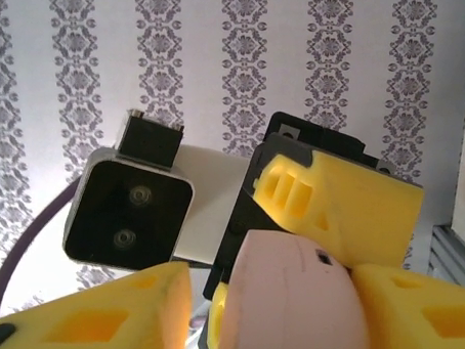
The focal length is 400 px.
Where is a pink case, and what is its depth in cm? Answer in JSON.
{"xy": [292, 314], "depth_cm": 6.9}
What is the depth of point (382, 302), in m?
0.076
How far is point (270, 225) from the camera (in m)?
0.168
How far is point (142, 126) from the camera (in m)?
0.165
